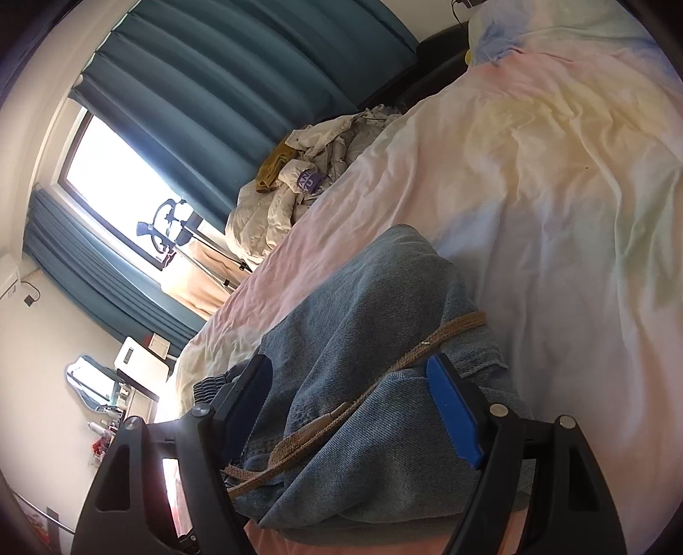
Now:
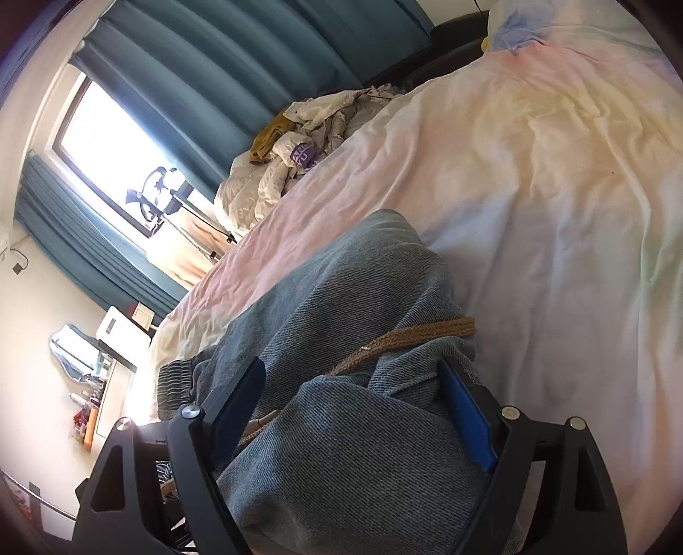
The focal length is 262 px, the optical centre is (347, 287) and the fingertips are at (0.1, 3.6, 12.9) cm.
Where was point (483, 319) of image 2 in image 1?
[489, 307]
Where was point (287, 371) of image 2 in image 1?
[348, 369]
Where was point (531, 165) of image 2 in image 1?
[516, 172]
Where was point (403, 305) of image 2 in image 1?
[432, 305]
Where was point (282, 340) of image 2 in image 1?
[337, 342]
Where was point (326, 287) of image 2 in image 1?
[368, 294]
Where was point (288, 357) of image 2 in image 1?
[345, 357]
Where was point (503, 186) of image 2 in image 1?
[493, 195]
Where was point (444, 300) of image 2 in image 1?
[464, 298]
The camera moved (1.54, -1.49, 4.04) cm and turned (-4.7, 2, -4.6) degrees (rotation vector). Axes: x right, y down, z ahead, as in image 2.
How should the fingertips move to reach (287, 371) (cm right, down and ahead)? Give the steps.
In image 1: (348, 369)
Lens distortion: too large to triangulate
Estimated depth ~ 14.3 cm
Right of the camera ~ -3.5 cm
Down from the camera ~ 4.9 cm
From the fingertips = (right, down, depth) - fingertips = (-3.5, 4.9, 14.3) - (0.1, 3.6, 12.9) = (-3.6, 1.3, 1.4) cm
Between the fingers? maybe
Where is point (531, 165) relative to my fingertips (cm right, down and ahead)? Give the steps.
In image 1: (516, 172)
Lens distortion: too large to triangulate
Estimated depth ~ 19.6 cm
Right of the camera ~ 18.7 cm
Down from the camera ~ -12.5 cm
From the fingertips = (right, down, depth) - fingertips = (18.7, -12.5, 19.6) - (0.1, 3.6, 12.9) = (18.6, -16.1, 6.7) cm
Between the fingers? no
